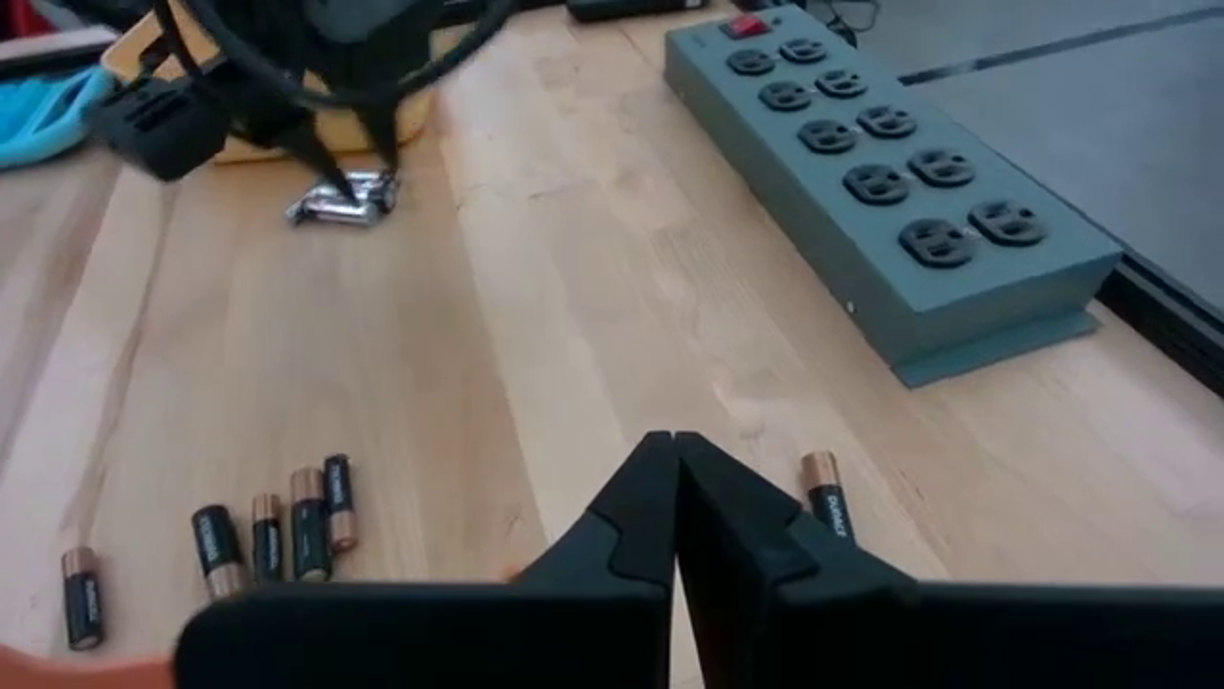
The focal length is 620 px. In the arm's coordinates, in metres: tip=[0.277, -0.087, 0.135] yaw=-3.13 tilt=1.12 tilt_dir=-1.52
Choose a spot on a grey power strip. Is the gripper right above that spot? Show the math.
Grey power strip: at (962, 261)
Going straight down, the gripper lands at: (679, 686)
Error right in the image ≈ 0.138 m
Error up in the image ≈ 0.155 m
Image right, in the arm's axes = (cos(yaw), sin(yaw)) = (cos(-3.13), sin(-3.13)) = (-1.000, -0.012)
Image up, in the arm's axes = (-sin(yaw), cos(yaw)) = (0.012, -1.000)
Move = error right × image right + error up × image up = 0.138 × (-1.000, -0.012) + 0.155 × (0.012, -1.000) = (-0.136, -0.157) m
New position = tip + move = (0.277, -0.087) + (-0.136, -0.157) = (0.141, -0.244) m
Length of the move = √((-0.136)² + (-0.157)²) = 0.208 m
Lined up (within 0.02 m)? 0.208 ≥ 0.02, so no
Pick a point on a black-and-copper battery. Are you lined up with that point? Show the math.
Black-and-copper battery: at (79, 563)
Going straight down, the gripper lands at: (679, 686)
Error right in the image ≈ -0.243 m
Error up in the image ≈ 0.049 m
Image right, in the arm's axes = (cos(yaw), sin(yaw)) = (cos(-3.13), sin(-3.13)) = (-1.000, -0.012)
Image up, in the arm's axes = (-sin(yaw), cos(yaw)) = (0.012, -1.000)
Move = error right × image right + error up × image up = -0.243 × (-1.000, -0.012) + 0.049 × (0.012, -1.000) = (0.244, -0.046) m
New position = tip + move = (0.277, -0.087) + (0.244, -0.046) = (0.521, -0.133) m
Length of the move = √(0.244² + (-0.046)²) = 0.248 m
Lined up (within 0.02 m)? 0.248 ≥ 0.02, so no
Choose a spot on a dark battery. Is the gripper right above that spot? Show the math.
Dark battery: at (341, 513)
Going straight down, the gripper lands at: (679, 686)
Error right in the image ≈ -0.137 m
Error up in the image ≈ 0.067 m
Image right, in the arm's axes = (cos(yaw), sin(yaw)) = (cos(-3.13), sin(-3.13)) = (-1.000, -0.012)
Image up, in the arm's axes = (-sin(yaw), cos(yaw)) = (0.012, -1.000)
Move = error right × image right + error up × image up = -0.137 × (-1.000, -0.012) + 0.067 × (0.012, -1.000) = (0.138, -0.065) m
New position = tip + move = (0.277, -0.087) + (0.138, -0.065) = (0.415, -0.152) m
Length of the move = √(0.138² + (-0.065)²) = 0.153 m
Lined up (within 0.02 m)? 0.153 ≥ 0.02, so no
